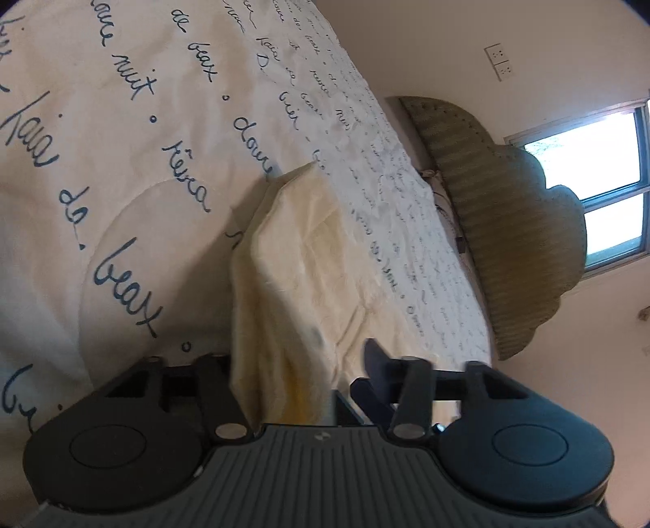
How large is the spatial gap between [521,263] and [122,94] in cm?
197.1

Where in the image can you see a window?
[601, 182]

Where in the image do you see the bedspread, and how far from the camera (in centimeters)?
(121, 162), 10.7 centimeters

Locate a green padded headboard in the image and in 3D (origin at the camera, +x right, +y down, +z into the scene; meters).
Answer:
(507, 223), at (1.032, -0.274, 1.432)

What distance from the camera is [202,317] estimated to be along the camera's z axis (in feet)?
0.433

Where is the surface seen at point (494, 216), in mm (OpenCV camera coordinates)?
(938, -310, 1430)

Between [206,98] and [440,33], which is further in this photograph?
[440,33]

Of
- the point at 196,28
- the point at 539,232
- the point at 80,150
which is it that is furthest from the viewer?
the point at 539,232

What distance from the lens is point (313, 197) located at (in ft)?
0.609

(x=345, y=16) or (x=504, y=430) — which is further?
(x=345, y=16)

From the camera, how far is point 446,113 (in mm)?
1161

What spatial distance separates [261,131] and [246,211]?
69 mm

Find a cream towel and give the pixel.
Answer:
[296,260]

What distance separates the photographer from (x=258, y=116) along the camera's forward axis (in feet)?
0.644

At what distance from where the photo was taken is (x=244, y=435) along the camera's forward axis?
0.060 meters

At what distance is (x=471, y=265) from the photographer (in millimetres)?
1649

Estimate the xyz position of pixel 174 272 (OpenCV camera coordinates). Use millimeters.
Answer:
(-65, 0, 124)

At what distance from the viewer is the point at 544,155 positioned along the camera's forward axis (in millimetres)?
1182

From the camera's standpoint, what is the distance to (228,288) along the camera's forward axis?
14.9cm

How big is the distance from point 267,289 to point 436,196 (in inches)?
48.70

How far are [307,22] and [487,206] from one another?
138.7cm
